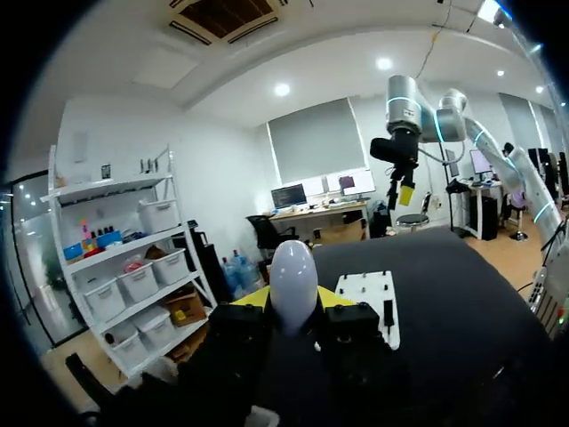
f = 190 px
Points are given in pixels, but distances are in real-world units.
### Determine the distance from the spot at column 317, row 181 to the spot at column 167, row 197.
2.29 m

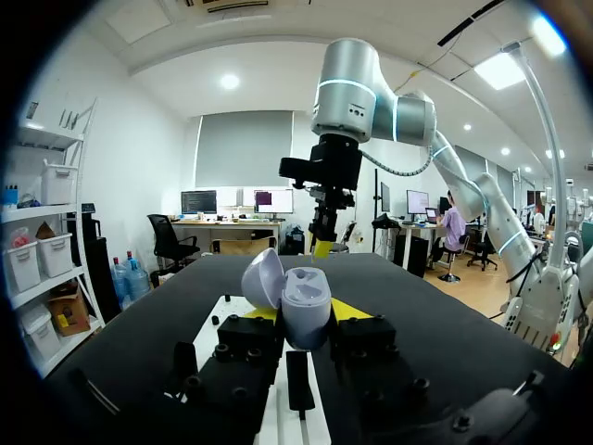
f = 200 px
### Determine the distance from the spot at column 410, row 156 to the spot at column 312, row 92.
1.90 m

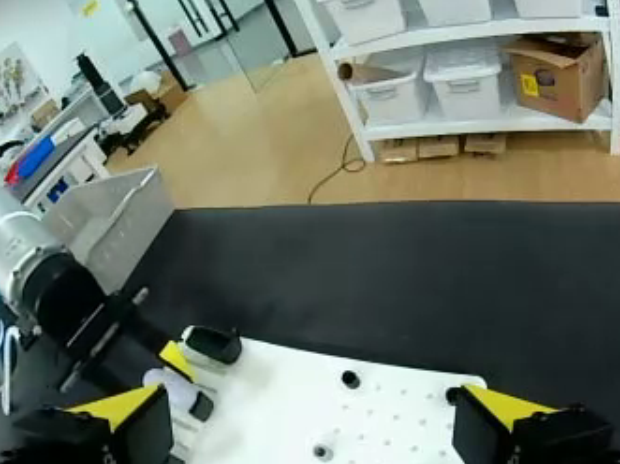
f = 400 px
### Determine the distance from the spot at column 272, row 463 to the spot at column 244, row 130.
2.68 m

